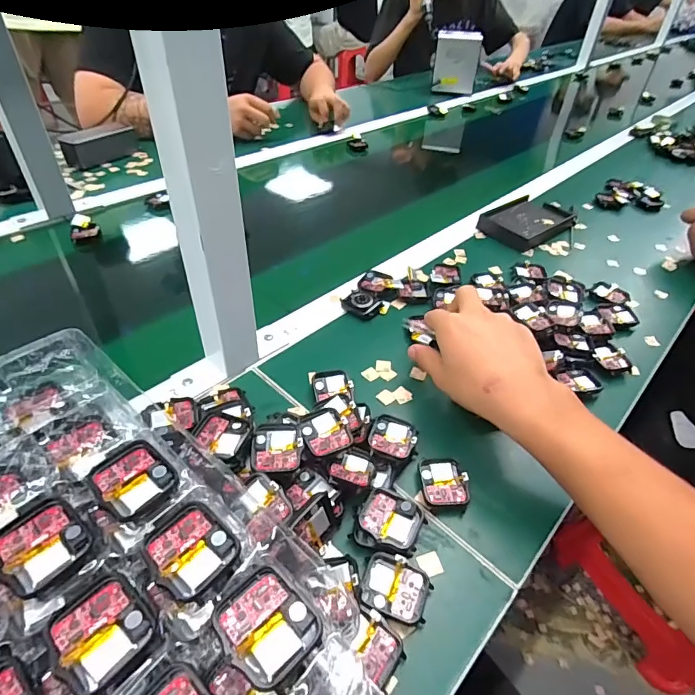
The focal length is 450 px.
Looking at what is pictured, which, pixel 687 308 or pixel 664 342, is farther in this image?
pixel 687 308

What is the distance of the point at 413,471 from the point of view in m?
0.38

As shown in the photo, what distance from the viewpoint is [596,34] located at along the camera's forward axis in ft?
5.49

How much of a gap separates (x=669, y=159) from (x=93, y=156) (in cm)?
119.3

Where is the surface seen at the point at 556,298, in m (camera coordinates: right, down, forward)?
(0.256, -0.060, 0.548)

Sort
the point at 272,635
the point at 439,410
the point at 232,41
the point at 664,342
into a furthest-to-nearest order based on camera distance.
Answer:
the point at 232,41 → the point at 664,342 → the point at 439,410 → the point at 272,635

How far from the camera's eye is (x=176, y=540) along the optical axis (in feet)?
0.75

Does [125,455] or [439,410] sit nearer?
[125,455]

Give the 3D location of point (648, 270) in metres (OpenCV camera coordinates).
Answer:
(0.433, -0.111, 0.644)

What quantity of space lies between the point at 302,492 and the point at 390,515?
68 mm

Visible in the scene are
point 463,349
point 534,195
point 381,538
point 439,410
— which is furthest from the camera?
point 534,195

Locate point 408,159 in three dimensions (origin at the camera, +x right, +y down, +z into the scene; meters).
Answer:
(0.224, -0.695, 1.659)

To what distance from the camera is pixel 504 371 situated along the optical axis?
1.140ft

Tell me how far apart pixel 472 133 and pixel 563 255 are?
3.958 feet

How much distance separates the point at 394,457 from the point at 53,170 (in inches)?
24.67

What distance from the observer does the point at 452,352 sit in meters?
0.37

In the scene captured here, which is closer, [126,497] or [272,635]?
[272,635]

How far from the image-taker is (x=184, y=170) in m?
0.31

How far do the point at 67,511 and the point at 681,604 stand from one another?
1.223ft

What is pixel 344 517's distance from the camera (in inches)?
13.35

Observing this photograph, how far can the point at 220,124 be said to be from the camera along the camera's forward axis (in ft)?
1.01

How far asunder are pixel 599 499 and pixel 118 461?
313 mm

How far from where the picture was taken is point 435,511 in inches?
13.96
